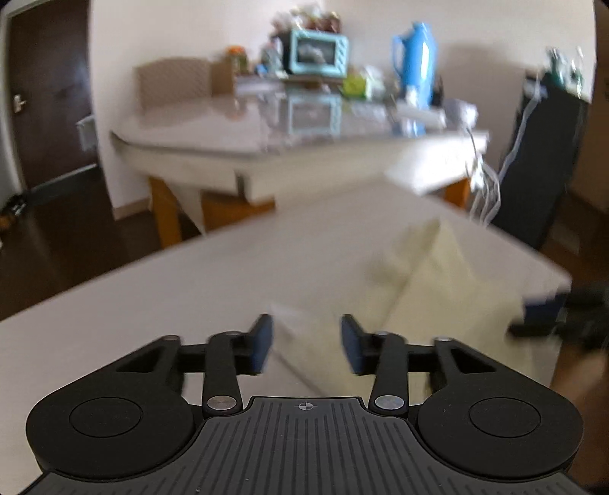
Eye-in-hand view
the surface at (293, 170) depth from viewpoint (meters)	0.363
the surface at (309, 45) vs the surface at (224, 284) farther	surface at (309, 45)
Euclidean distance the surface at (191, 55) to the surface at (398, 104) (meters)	1.304
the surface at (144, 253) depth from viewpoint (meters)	1.337
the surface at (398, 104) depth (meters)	0.766
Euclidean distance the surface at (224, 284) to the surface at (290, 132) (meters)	0.264
